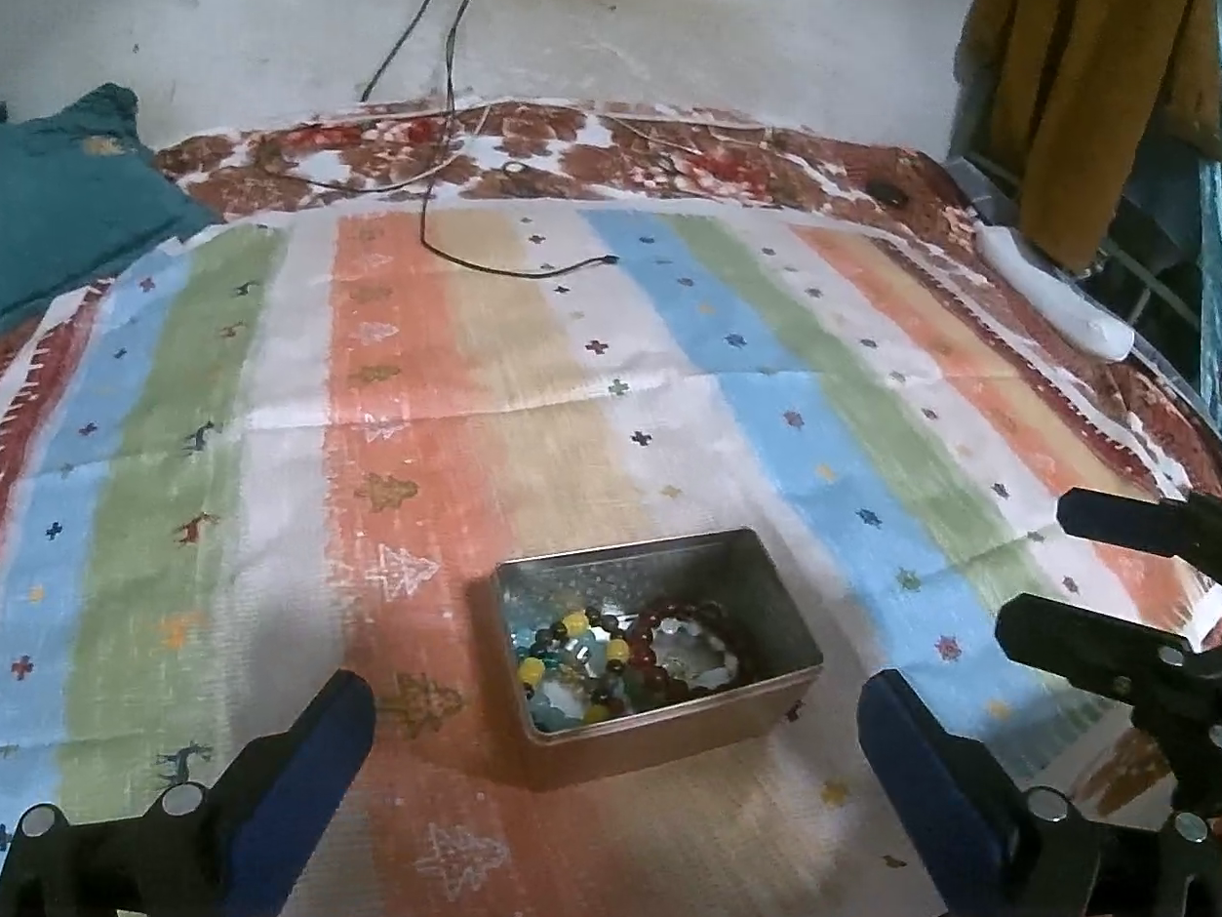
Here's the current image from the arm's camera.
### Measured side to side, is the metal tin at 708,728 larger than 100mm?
yes

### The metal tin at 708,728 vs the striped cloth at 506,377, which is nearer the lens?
the metal tin

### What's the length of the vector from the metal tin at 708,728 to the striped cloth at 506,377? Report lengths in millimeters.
325mm

